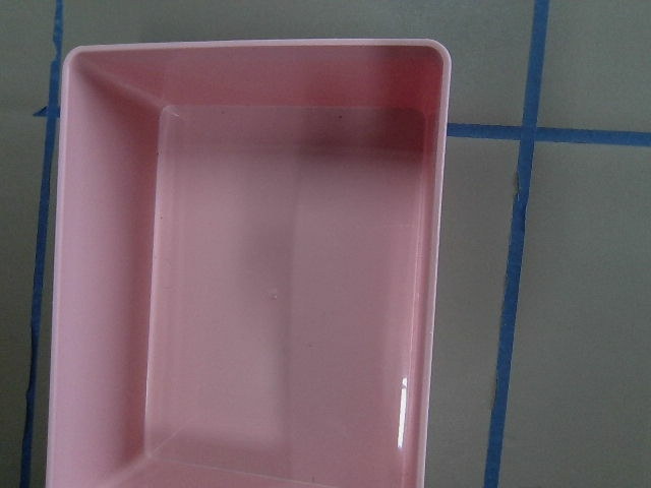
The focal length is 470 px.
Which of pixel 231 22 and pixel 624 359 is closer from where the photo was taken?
pixel 624 359

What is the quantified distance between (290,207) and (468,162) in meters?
0.14

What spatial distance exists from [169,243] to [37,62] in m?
0.21

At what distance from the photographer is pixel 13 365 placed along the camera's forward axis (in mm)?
436

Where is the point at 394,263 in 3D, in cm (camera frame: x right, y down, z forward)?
(5.2, 1.7, 36.6)

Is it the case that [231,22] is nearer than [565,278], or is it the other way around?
[565,278]

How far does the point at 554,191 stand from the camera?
1.137ft

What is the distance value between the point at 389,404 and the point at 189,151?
26.2 centimetres

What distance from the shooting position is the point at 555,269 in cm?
34.7

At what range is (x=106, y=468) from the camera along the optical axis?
36.1 cm

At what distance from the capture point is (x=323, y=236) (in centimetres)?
37.6

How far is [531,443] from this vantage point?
13.86 inches

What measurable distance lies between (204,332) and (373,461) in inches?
6.75

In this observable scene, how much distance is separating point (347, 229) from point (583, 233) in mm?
174

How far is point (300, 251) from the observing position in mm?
379

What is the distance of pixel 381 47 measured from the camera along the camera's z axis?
27.0 cm

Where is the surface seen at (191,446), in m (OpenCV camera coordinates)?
(-0.115, 0.174, 0.399)

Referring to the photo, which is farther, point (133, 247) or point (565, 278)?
point (133, 247)

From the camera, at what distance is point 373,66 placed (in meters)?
0.30

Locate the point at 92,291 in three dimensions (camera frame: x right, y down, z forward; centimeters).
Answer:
(-16.9, 3.5, 33.8)

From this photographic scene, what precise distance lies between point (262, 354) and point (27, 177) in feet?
0.89

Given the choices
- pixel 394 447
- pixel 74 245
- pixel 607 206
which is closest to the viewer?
pixel 74 245

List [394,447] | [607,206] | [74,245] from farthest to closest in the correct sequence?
[394,447]
[607,206]
[74,245]
